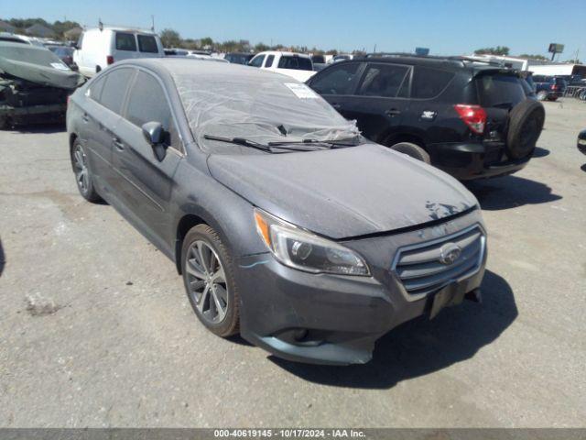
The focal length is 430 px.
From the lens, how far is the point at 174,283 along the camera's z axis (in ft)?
11.1

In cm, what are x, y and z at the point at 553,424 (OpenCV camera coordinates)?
(141, 111, 230)

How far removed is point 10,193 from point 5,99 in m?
4.70

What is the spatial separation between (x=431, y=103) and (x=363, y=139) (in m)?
2.20

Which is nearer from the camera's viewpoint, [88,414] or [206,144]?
[88,414]

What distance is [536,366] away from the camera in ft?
9.00

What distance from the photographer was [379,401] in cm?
237

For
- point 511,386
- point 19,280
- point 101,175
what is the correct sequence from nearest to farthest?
point 511,386 < point 19,280 < point 101,175

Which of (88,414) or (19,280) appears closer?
(88,414)

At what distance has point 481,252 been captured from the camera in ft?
8.99

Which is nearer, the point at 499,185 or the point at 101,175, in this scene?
the point at 101,175

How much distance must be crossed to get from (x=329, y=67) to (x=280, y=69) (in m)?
8.84

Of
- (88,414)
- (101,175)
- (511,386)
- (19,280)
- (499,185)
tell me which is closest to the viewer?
(88,414)

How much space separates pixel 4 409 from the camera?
2.14 m

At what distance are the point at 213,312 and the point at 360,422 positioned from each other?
110 cm

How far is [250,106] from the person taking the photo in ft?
11.4

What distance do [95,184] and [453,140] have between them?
4183 millimetres

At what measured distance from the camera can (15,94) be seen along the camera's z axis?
8.38 metres

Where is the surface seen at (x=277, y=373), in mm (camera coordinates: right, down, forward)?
(-90, 911, 2525)

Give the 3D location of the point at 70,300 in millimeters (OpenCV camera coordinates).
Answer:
(-1616, 581, 3082)

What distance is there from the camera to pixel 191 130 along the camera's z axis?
9.81ft

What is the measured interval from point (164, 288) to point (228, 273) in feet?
3.61

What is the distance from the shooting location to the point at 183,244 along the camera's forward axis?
288 cm
